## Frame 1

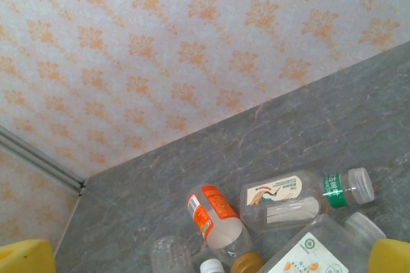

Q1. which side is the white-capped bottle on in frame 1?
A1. right

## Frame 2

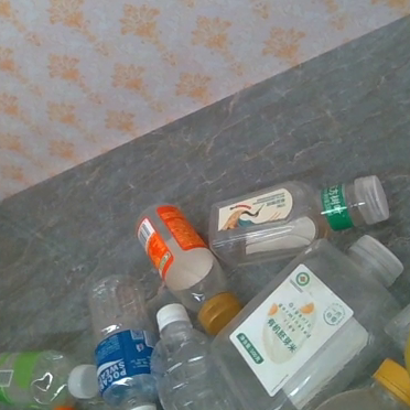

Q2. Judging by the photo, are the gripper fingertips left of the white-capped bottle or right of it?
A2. left

